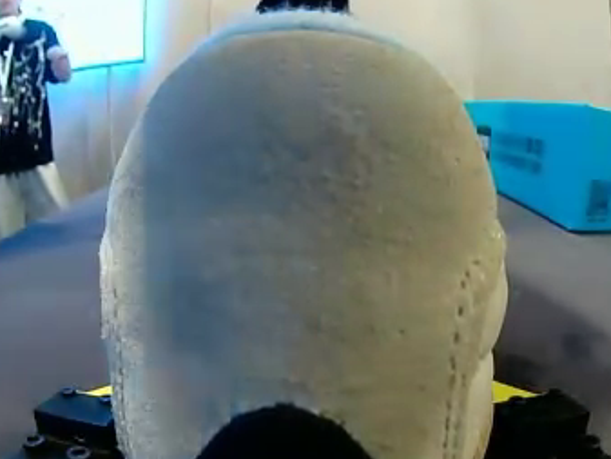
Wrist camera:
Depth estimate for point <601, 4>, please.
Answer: 4.1 feet
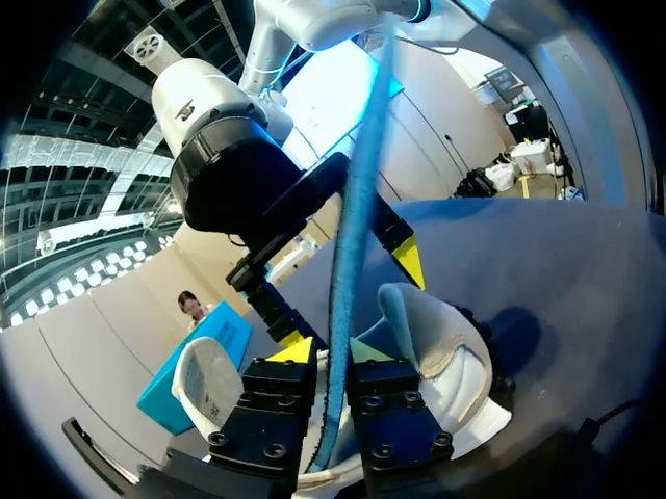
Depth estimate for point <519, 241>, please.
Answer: 0.6 feet
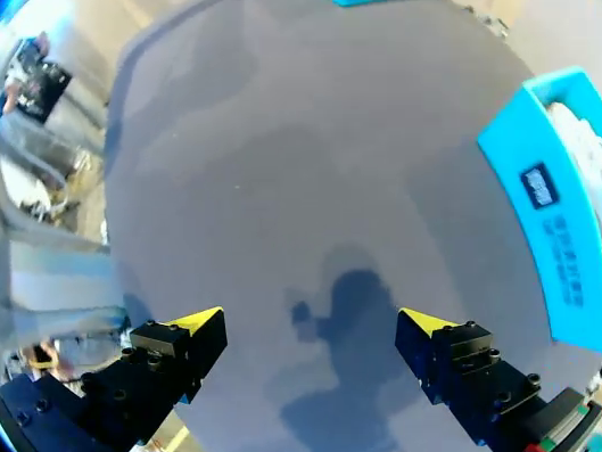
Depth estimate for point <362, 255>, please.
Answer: 0.9 feet
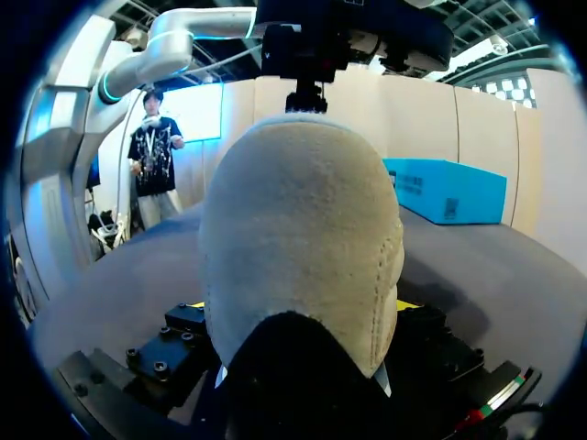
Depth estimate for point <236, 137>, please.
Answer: 5.9 feet
